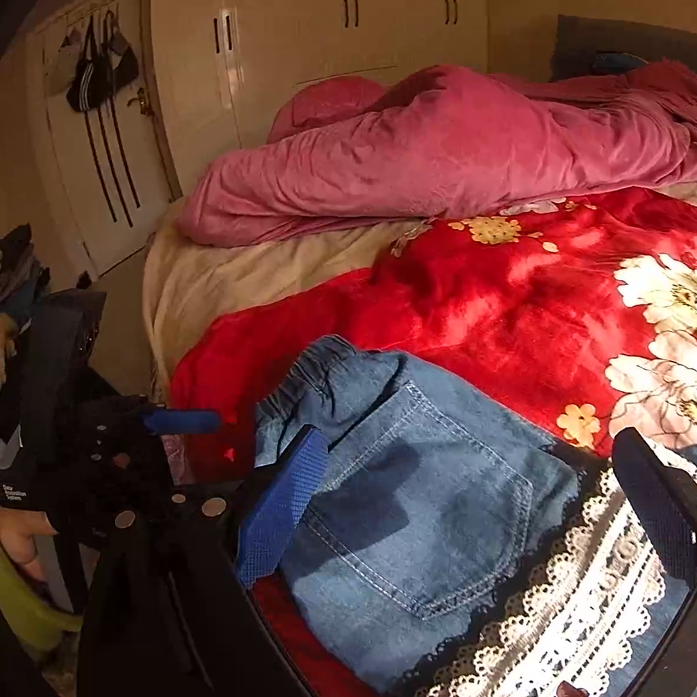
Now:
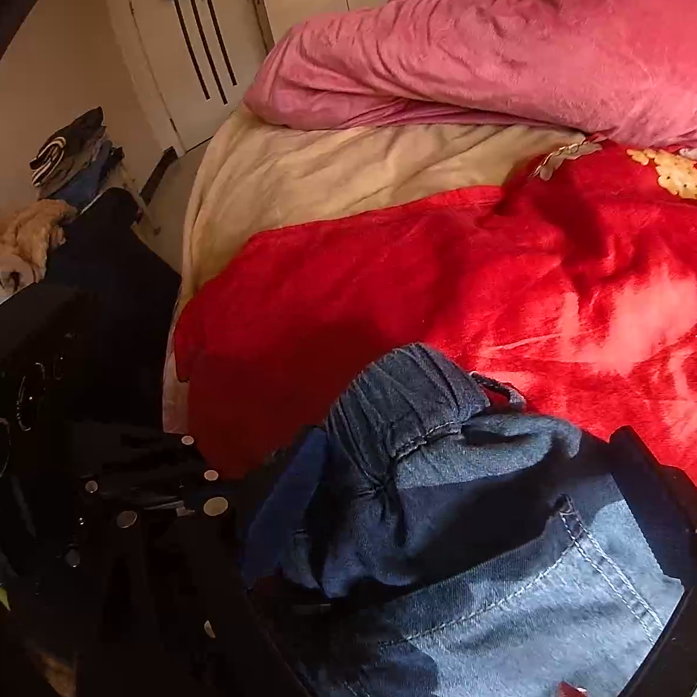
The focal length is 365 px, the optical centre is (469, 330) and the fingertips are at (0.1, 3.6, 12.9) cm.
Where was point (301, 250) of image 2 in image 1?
[250, 323]
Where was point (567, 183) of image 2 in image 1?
[410, 255]
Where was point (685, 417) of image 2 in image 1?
[495, 360]
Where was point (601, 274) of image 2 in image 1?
[434, 302]
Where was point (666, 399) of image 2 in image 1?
[481, 354]
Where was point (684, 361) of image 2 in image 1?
[493, 334]
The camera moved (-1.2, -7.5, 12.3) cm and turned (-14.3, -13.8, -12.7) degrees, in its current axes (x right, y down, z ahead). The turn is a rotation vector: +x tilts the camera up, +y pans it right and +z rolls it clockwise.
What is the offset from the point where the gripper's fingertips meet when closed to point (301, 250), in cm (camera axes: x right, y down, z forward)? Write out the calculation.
In image 1: (250, 323)
Lens distortion: too large to triangulate
Depth ≈ 20.9 cm
Right of the camera ≈ -10.5 cm
Down from the camera ≈ -5.1 cm
From the fingertips = (right, down, depth) − fingertips = (-10.5, -5.1, 20.9) − (0.1, 3.6, 12.9) = (-10.6, -8.7, 8.0) cm
Between the fingers? no
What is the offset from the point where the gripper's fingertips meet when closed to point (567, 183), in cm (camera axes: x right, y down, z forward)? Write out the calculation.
In image 1: (410, 255)
Lens distortion: too large to triangulate
Depth ≈ 23.0 cm
Right of the camera ≈ 6.8 cm
Down from the camera ≈ -10.2 cm
From the fingertips = (right, down, depth) − fingertips = (6.8, -10.2, 23.0) − (0.1, 3.6, 12.9) = (6.7, -13.8, 10.1) cm
Between the fingers? no
